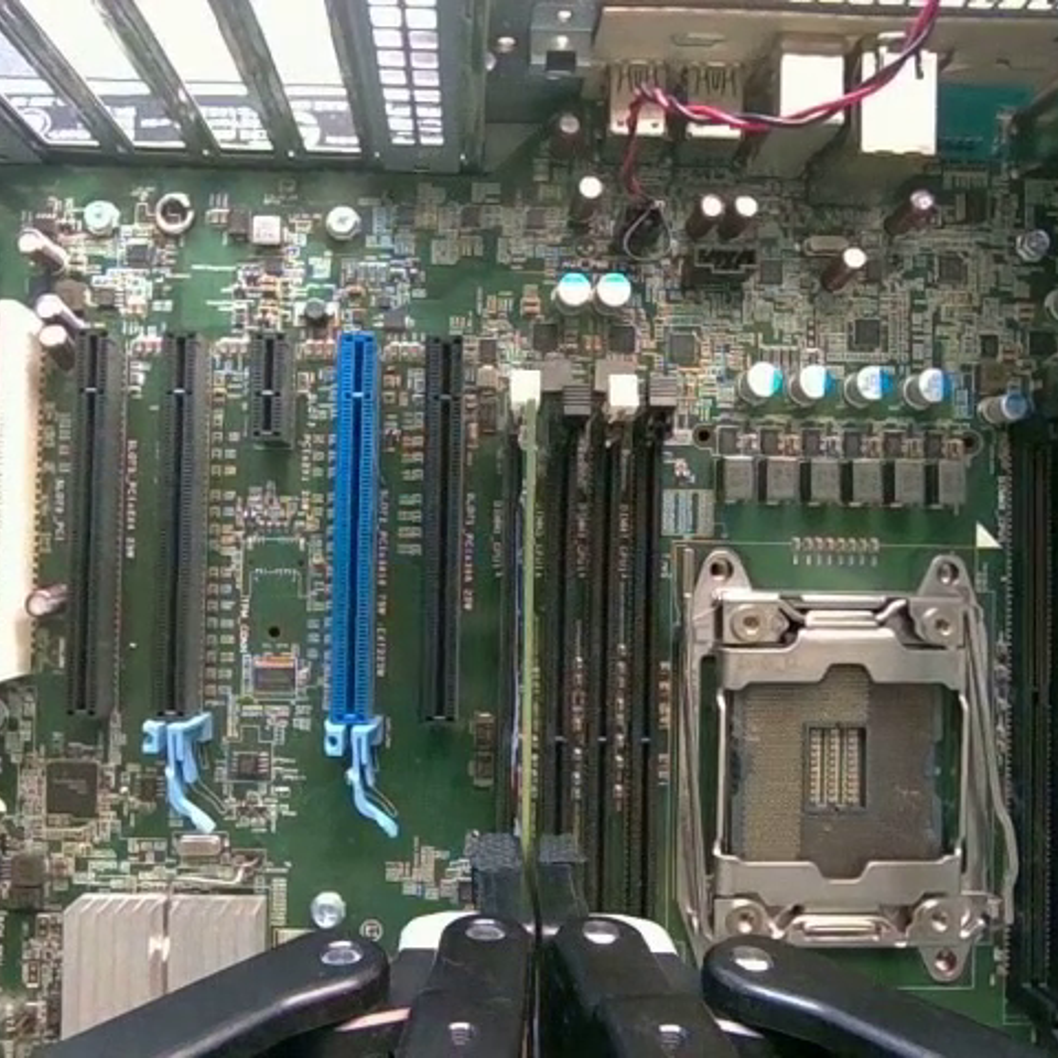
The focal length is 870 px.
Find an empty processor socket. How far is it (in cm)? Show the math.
Pixel: (843, 761)
Opposite edges: (838, 593), (845, 944)
Size in pixels = √((845 − 838)² + (944 − 593)²) = 351 px
True size ≈ 8.4 cm
Depth = focal length × true size / size in pixels = 870 × 8.4 / 351 = 20.8 cm
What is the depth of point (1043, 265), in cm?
21.7
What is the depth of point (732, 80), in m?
0.199
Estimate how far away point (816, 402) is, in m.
0.213
